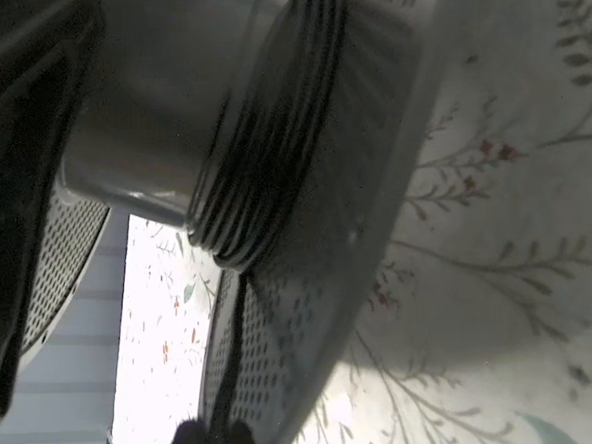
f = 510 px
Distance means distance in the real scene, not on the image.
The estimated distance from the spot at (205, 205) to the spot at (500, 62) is 0.083 m.
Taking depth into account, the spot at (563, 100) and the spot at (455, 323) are 0.059 m apart.
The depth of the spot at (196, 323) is 0.358 m.
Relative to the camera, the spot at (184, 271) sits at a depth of 0.392 m.
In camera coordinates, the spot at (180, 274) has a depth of 0.403 m.
